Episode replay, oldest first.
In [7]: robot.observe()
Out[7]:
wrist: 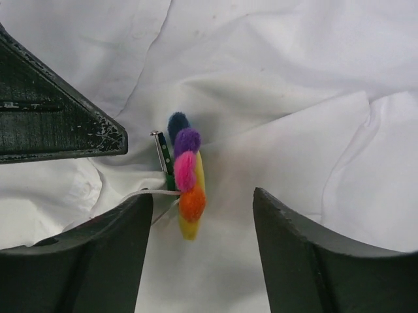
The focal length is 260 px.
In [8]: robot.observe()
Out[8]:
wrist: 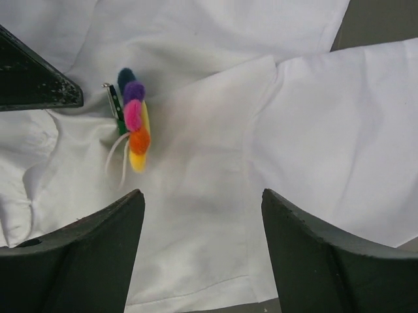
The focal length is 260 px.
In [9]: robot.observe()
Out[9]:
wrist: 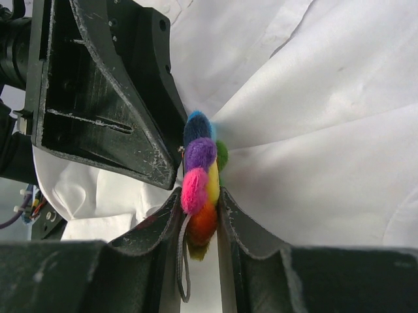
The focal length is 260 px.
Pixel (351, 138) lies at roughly 0.141 m from the camera.
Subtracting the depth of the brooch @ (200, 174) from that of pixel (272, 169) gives 0.057 m.
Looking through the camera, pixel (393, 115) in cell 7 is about 0.149 m away.
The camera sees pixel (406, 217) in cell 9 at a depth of 0.114 m.
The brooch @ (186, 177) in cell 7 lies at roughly 0.127 m from the camera.
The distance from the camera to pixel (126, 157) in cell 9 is 0.139 m.
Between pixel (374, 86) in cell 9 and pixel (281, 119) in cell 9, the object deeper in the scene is pixel (281, 119) in cell 9.
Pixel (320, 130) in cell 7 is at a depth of 0.161 m.
